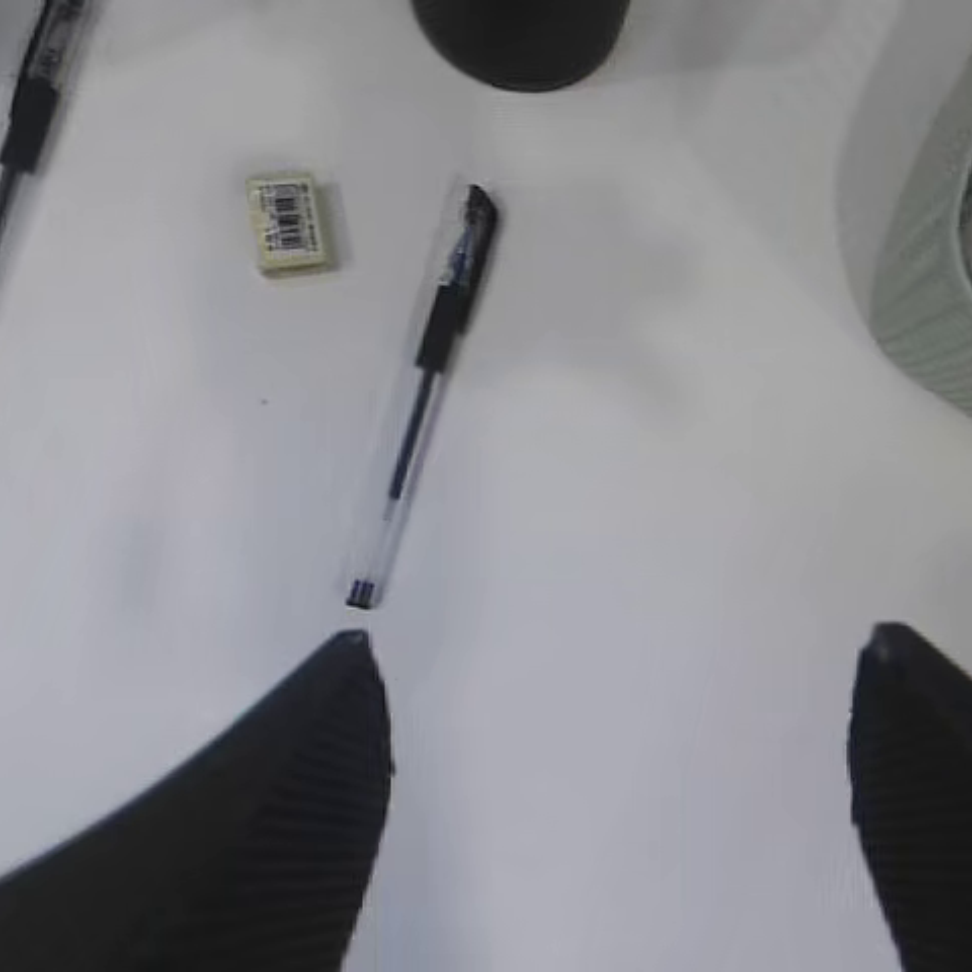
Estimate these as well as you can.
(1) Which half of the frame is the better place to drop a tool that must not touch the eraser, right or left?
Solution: right
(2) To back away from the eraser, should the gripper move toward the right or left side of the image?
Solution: right
